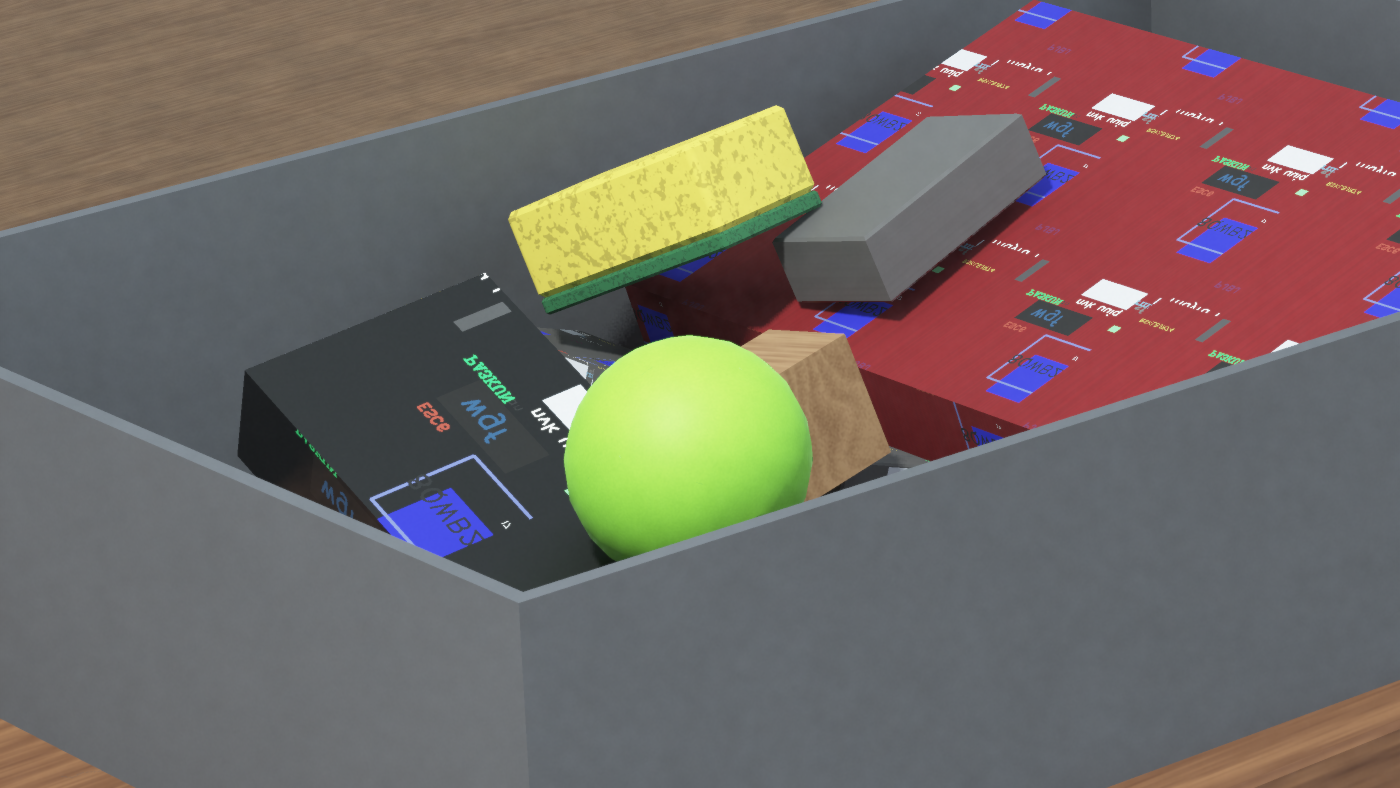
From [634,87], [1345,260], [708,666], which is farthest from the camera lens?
[634,87]

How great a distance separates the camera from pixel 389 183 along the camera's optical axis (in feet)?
7.063

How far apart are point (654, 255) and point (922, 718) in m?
0.321

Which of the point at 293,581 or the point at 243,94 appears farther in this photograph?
the point at 243,94

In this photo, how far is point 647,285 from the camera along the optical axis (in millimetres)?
2170

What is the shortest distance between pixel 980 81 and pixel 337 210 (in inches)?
9.74

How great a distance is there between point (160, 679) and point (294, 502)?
0.364 ft

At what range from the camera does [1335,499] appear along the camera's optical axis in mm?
1913

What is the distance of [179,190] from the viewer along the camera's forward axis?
2.098m

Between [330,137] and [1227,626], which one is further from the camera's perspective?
[330,137]

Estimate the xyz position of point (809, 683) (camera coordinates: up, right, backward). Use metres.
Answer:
(-0.084, 0.032, -1.792)

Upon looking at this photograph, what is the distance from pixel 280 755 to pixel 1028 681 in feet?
0.738

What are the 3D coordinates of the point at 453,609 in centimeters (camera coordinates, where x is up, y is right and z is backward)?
(-6.1, -7.0, -174.4)

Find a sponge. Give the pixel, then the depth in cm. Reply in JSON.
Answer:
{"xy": [664, 210], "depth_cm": 209.0}

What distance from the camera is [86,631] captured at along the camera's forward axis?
75.38 inches

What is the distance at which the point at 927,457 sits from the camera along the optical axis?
207.7 cm

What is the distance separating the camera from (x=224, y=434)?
2134 mm

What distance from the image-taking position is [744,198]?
6.859 ft
